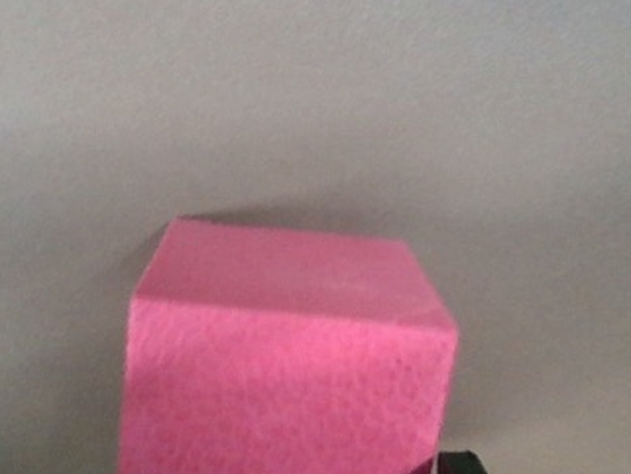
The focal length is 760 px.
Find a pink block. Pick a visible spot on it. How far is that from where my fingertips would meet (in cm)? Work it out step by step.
Where the fingertips would meet: pixel (216, 463), depth: about 16.4 cm
Pink block: pixel (289, 355), depth: about 13.2 cm
Ahead = object depth - fingertip depth = 13.2 - 16.4 = -3.2 cm
Right of the fingertips: about 1.5 cm
Down from the fingertips: about -3.0 cm
Straight-line distance = sqrt(ahead^2 + right^2 + down^2) = sqrt((-3.2)^2 + 1.5^2 + (-3.0)^2) = 4.6 cm
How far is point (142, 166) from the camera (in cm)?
18.7
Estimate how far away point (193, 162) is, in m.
0.187
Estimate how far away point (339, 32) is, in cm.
18.0
